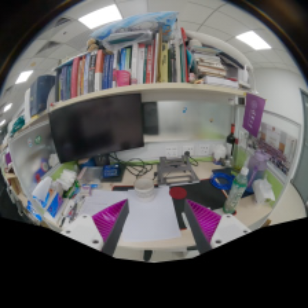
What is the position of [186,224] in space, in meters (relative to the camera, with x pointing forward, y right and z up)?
(0.380, 0.119, -0.266)

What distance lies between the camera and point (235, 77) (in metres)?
0.39

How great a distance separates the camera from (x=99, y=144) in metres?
0.64

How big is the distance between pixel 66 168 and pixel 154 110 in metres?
0.68

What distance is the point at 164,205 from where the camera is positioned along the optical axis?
0.49m

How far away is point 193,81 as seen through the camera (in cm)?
41.3

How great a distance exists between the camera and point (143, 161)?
0.82m

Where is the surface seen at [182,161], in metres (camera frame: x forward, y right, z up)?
(0.732, 0.172, -0.049)

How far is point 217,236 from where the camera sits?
6.3 cm

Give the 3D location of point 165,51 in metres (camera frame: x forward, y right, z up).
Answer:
(0.392, 0.051, 0.462)

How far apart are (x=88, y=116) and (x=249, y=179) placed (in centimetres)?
88.4

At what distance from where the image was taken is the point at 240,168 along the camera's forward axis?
596 millimetres

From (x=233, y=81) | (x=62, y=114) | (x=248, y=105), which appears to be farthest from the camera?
(x=62, y=114)

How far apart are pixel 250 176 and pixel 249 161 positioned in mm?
81

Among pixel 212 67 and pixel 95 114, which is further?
pixel 95 114

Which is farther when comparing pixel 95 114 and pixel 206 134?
pixel 206 134

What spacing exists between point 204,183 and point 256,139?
402mm

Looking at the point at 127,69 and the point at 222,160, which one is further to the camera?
the point at 222,160

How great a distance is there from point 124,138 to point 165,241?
55.8 cm

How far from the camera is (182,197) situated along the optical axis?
1.712 feet

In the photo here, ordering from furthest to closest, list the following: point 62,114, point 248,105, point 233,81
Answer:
1. point 62,114
2. point 248,105
3. point 233,81

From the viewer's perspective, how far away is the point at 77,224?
7.4 cm

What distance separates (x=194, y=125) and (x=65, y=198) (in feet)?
2.96
